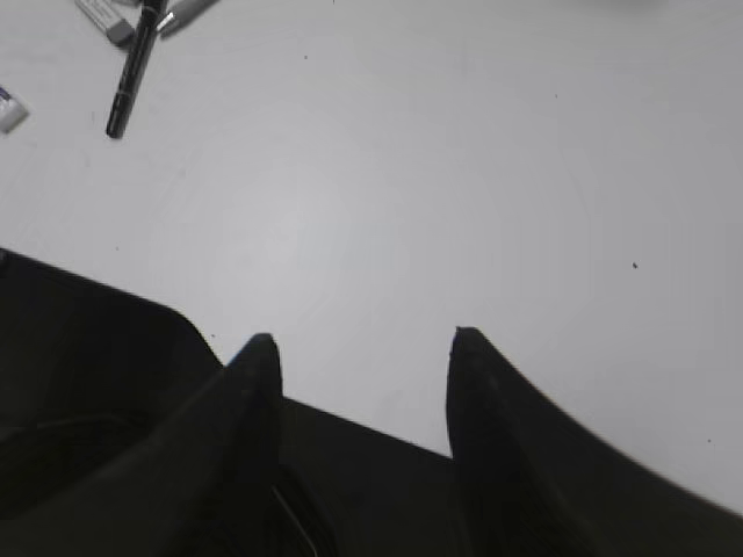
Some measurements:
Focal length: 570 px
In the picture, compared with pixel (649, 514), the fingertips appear higher.
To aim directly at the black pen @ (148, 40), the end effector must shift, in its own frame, up.
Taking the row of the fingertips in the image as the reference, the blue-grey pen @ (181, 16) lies above it.
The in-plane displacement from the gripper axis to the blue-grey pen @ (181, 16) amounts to 11.5 cm to the left and 6.1 cm up.
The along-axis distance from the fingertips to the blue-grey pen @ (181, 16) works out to 30.8 cm.
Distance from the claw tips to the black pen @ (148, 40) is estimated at 33.1 cm.
